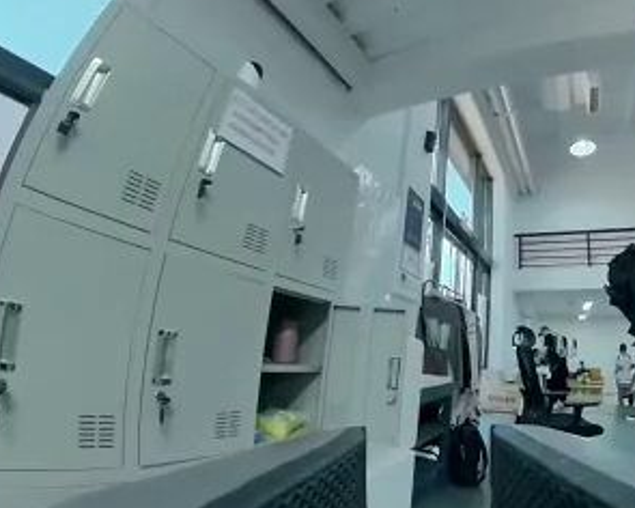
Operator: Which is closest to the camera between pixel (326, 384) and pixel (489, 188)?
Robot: pixel (326, 384)
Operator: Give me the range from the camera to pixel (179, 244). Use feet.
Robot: 2.6 feet
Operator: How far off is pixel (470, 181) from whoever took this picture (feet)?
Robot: 18.7 feet
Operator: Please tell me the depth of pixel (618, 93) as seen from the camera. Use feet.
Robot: 12.7 feet
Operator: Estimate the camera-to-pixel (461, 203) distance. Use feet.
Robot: 17.1 feet
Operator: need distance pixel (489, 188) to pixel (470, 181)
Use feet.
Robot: 3.1 feet
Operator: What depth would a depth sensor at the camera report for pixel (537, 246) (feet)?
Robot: 19.9 feet
